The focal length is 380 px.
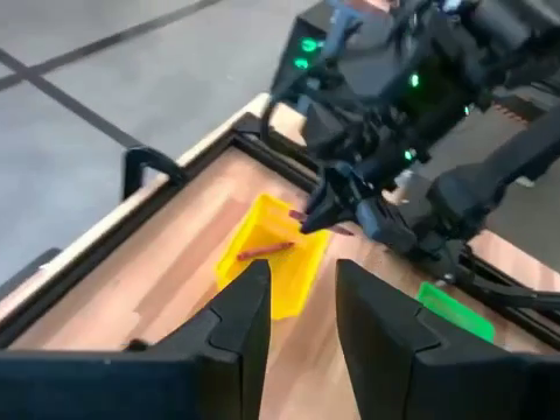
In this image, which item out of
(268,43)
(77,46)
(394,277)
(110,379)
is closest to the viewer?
(110,379)

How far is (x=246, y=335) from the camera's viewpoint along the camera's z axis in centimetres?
6.3

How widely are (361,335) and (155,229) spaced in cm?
46.6

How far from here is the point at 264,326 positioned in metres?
0.083

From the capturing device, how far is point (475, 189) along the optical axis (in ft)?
1.678

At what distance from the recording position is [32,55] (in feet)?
6.180

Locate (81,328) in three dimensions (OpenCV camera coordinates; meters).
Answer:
(-0.217, 0.129, 0.404)

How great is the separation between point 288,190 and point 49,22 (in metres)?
2.219

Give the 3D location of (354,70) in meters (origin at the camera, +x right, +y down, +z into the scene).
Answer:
(0.056, -0.105, 0.287)

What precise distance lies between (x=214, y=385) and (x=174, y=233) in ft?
1.618

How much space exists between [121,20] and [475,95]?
2.561 m

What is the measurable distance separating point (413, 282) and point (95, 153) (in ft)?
4.885

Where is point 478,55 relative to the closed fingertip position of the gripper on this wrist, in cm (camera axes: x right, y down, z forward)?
(14.0, -13.5, 17.4)

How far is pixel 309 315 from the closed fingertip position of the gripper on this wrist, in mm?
414

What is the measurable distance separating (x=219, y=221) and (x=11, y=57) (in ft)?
6.359

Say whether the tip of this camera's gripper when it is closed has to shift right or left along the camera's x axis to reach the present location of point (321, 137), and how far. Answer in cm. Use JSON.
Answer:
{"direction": "right", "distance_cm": 2.8}

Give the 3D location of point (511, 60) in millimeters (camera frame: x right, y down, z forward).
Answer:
(169, -109, 278)

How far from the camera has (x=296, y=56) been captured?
2.064 m

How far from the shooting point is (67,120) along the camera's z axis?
1685mm

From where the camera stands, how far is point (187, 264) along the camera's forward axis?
1.616 ft

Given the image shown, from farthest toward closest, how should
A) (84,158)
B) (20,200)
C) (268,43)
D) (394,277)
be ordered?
(268,43), (84,158), (20,200), (394,277)

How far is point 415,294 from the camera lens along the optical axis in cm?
58.3

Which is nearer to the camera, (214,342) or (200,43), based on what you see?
(214,342)

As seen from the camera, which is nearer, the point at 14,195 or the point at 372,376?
the point at 372,376

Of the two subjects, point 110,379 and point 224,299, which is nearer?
point 110,379

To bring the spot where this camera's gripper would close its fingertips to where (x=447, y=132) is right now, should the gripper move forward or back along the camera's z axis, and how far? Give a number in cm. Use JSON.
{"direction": "forward", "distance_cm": 22.0}

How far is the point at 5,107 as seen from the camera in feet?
5.328
